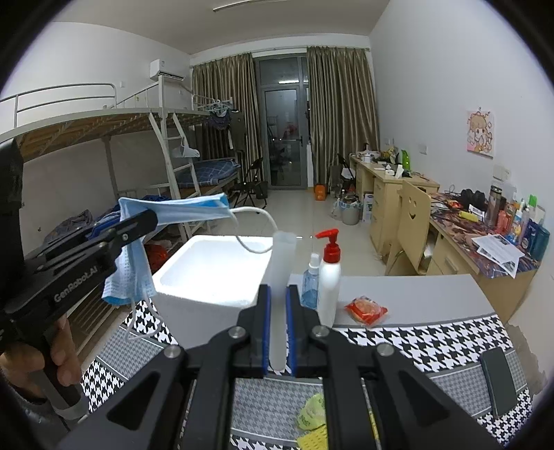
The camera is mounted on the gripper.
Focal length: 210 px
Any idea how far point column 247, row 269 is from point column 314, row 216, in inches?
96.8 inches

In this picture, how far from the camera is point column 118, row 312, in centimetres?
130.1 centimetres

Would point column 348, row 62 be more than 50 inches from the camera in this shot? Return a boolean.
True

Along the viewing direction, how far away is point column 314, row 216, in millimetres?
2781 millimetres

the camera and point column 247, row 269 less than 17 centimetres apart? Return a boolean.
False

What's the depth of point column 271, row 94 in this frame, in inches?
127.9 inches

